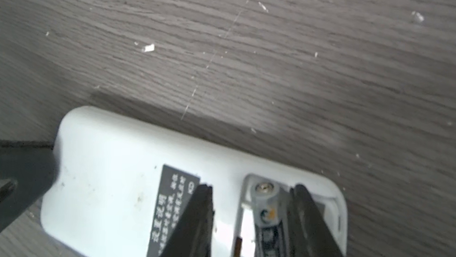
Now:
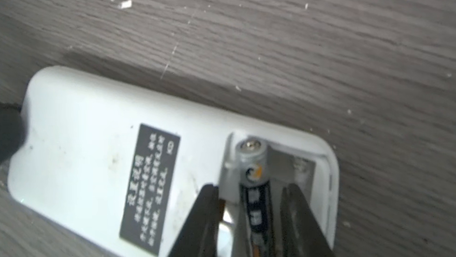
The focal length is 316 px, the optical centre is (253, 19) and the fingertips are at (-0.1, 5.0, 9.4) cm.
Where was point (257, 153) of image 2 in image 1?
[271, 195]
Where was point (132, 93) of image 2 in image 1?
[155, 134]
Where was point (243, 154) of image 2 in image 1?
[258, 197]
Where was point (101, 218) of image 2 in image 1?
[126, 253]
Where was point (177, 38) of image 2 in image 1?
[196, 81]
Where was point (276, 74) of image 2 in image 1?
[289, 118]
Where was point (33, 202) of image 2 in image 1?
[62, 235]
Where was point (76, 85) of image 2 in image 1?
[104, 125]
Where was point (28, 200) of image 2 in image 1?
[58, 233]
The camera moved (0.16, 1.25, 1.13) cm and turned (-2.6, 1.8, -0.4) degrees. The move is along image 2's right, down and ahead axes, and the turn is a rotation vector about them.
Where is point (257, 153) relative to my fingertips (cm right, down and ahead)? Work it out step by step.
Match in image 1: (271, 195)
Lens distortion: small, but non-square pixels can throw off triangulation
Estimated depth ≈ 9.0 cm
Right of the camera ≈ 0.1 cm
Down from the camera ≈ 3.6 cm
From the fingertips = (right, down, depth) − fingertips = (0.1, 3.6, 9.0) − (-0.1, 5.0, 9.4) = (0.2, -1.4, -0.4) cm
Between the fingers? maybe
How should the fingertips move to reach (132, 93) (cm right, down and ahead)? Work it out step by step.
Match in image 1: (155, 134)
Lens distortion: small, but non-square pixels can throw off triangulation
Estimated depth ≈ 12.0 cm
Right of the camera ≈ -4.6 cm
Down from the camera ≈ 2.6 cm
From the fingertips = (right, down, depth) − fingertips = (-4.6, 2.6, 12.0) − (-0.1, 5.0, 9.4) = (-4.5, -2.4, 2.6) cm
Between the fingers? no
